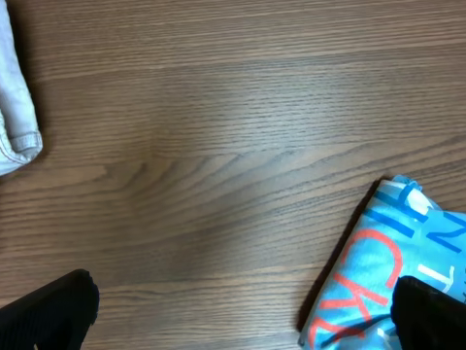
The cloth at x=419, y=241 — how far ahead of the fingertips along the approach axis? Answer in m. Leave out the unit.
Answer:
0.165
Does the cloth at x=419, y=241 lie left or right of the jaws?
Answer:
right
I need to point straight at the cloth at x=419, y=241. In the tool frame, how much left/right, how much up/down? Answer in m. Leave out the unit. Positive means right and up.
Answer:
[0.164, -0.111]
